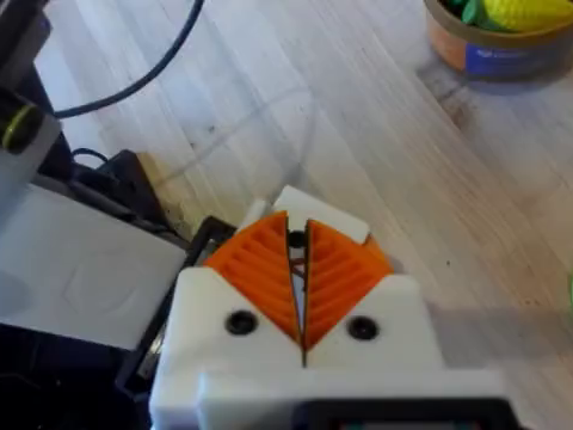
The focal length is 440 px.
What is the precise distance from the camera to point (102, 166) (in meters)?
0.478

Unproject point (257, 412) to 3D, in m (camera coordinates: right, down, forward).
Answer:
(-0.007, 0.048, 0.107)

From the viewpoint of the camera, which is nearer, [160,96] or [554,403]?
[554,403]

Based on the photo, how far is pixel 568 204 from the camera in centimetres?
35.7

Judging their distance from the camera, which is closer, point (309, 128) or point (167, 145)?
point (309, 128)

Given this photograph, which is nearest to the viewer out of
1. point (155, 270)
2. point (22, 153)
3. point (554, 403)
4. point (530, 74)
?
point (22, 153)

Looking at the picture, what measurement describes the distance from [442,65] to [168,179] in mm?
295

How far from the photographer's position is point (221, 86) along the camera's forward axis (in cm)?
46.6

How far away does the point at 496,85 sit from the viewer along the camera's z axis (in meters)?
0.389

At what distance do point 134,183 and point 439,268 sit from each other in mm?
315

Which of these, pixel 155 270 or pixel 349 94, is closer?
pixel 155 270

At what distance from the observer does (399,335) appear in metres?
0.137

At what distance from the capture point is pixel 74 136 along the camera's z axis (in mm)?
507

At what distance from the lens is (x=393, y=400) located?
4.22 inches

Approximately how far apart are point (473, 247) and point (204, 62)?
0.333 metres

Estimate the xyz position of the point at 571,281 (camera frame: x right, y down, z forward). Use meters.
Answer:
(0.228, 0.053, 0.347)

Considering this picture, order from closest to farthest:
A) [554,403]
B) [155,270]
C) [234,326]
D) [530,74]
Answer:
[234,326] < [155,270] < [554,403] < [530,74]

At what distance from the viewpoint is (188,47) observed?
1.596 feet

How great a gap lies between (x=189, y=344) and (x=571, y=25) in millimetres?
329

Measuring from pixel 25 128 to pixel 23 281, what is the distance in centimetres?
6.5

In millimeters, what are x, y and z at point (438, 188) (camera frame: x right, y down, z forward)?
(136, -24, 387)

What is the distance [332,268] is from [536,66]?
297 millimetres

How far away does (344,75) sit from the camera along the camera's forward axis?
1.412ft
